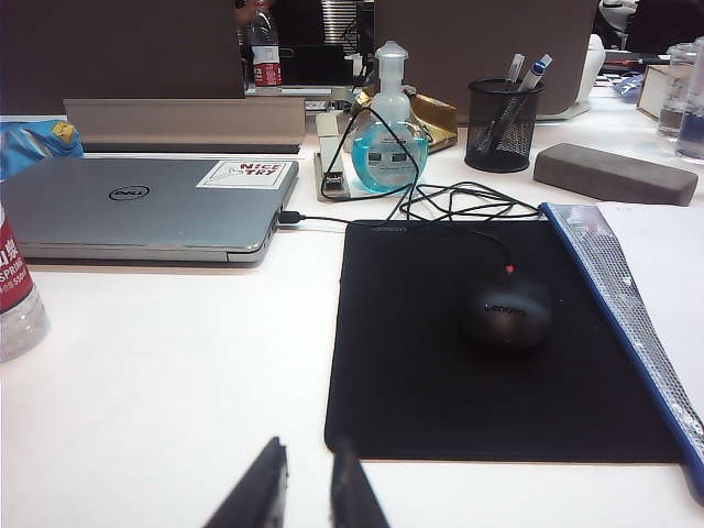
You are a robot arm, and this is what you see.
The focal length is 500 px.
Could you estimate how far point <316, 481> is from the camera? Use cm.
approximately 25.5 centimetres
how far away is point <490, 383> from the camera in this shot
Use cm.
approximately 30.9 centimetres
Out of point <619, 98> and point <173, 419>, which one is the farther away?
point <619, 98>
